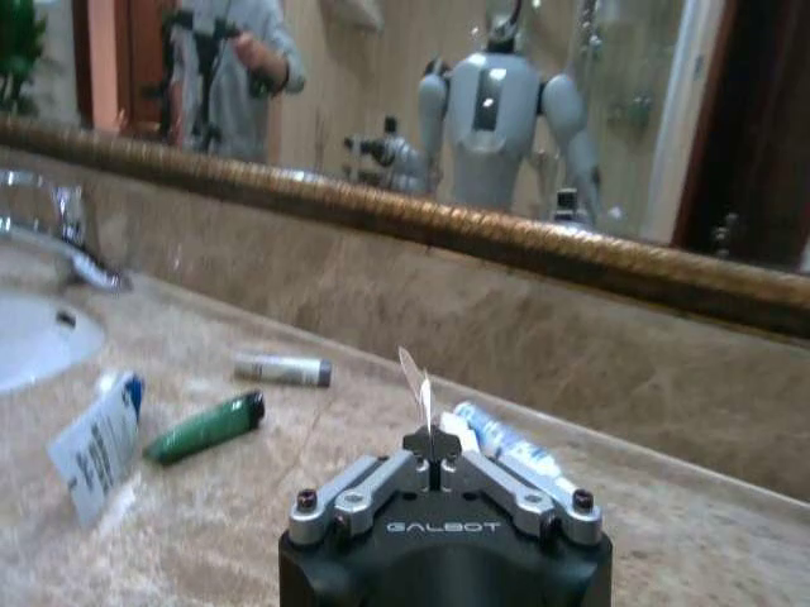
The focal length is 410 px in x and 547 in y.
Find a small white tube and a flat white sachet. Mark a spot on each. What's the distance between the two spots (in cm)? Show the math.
Small white tube: pixel (281, 369), depth ≈ 48.7 cm
Flat white sachet: pixel (96, 444), depth ≈ 29.9 cm
Difference across the image ≈ 8.1 cm
Depth difference = 48.7 - 29.9 = 18.8 cm
Distance = sqrt(difference across the image^2 + depth difference^2) = sqrt(8.1^2 + 18.8^2) = 20.5 cm
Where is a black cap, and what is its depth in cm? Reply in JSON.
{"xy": [257, 406], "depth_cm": 39.8}
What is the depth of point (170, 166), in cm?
67.0
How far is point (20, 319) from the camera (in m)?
0.62
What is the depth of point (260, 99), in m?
1.63
